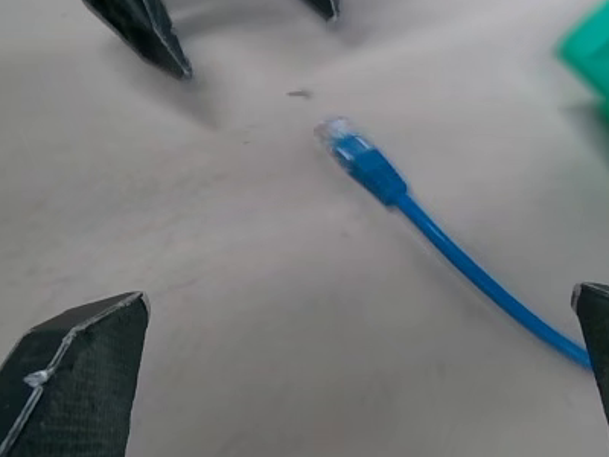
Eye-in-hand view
farther target (the surface at 43,418, the surface at 245,349): The surface at 245,349
camera depth of the surface at 282,369: 14.6 cm
the surface at 38,215 z-depth: 17.3 cm
closest between the surface at 131,212 and the surface at 86,387: The surface at 86,387
estimated depth of the surface at 47,242: 16.8 cm
the surface at 245,349 ↔ the surface at 86,387 distance: 7.5 cm
